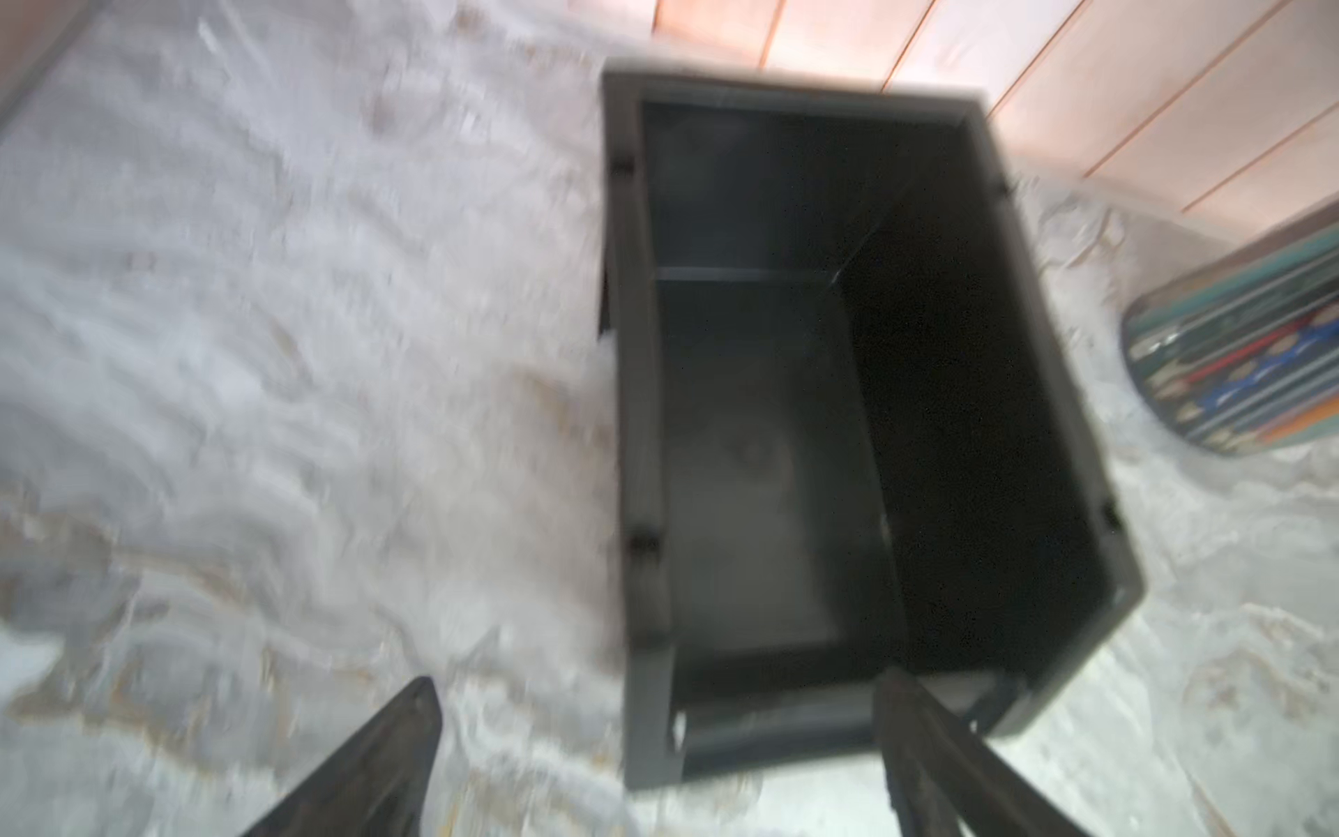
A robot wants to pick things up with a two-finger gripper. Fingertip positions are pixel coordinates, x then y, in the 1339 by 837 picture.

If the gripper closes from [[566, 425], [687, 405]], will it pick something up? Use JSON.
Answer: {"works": true}

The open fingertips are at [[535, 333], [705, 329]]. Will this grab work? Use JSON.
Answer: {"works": true}

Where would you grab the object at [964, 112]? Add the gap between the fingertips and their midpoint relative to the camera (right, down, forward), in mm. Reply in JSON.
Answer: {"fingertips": [[547, 420], [702, 376]], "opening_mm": 47, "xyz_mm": [-9, -8, 136]}

